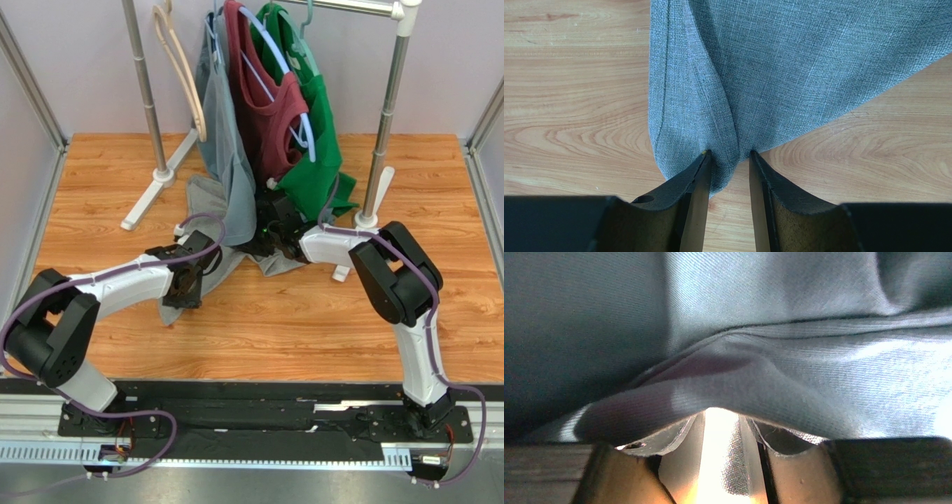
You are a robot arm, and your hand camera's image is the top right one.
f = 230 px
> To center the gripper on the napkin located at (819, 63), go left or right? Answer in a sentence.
The lateral correction needed for the napkin located at (819, 63) is to the right.
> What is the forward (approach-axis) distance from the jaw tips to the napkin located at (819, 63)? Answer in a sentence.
Moving straight along its axis, the tool tip reaches the level of the napkin located at (819, 63) after 21 millimetres.
